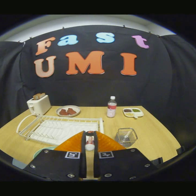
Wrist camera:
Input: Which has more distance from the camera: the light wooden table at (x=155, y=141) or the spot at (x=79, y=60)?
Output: the spot at (x=79, y=60)
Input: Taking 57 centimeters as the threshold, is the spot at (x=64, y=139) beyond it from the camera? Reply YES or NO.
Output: NO
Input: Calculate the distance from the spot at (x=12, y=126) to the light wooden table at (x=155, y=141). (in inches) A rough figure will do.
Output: 37 inches
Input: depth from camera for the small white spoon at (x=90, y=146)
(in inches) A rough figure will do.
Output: 4 inches
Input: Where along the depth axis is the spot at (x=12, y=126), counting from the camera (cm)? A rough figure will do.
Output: 39 centimeters
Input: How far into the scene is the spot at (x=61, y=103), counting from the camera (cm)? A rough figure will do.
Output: 90 centimeters
